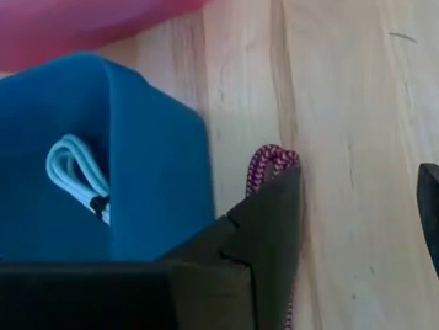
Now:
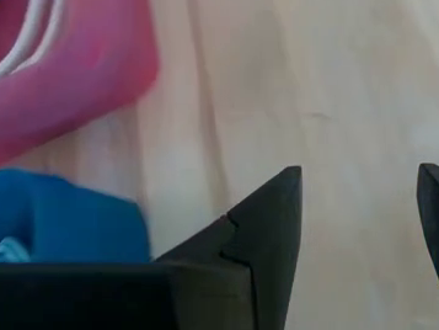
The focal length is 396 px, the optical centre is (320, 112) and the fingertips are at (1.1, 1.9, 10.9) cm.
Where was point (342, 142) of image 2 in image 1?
[426, 65]
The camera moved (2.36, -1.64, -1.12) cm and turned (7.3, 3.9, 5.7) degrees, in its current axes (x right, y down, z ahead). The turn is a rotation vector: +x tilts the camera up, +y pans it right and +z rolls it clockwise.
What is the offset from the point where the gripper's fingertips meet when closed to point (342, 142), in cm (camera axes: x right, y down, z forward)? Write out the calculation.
Match in image 1: (426, 65)
Lens distortion: small
With the camera's turn undone = (426, 65) rotated by (-7.3, -3.9, -5.7) degrees = (394, 107)
Shift in x = 394 - 342 = 52 px
Pixels from centre = 394 - 320 = 74 px
Depth = (focal length * move right - pixels from centre * move ahead) / shift = (396 * 2.36 - 74 * (-1.12)) / 52 = (934.56 - (-82.88)) / 52 = 1017.44 / 52 = 19.6 cm
Right of the camera = (x - centre x) * depth / focal length = (342 - 320) * 19.6 / 396 = 1.1 cm
Down from the camera = (y - centre y) * depth / focal length = (142 - 112) * 19.6 / 396 = 1.5 cm
Offset = (right, down, depth) - fingertips = (1.1, 1.5, 19.6) - (1.1, 1.9, 10.9) = (0.0, -0.4, 8.7) cm
Between the fingers? no
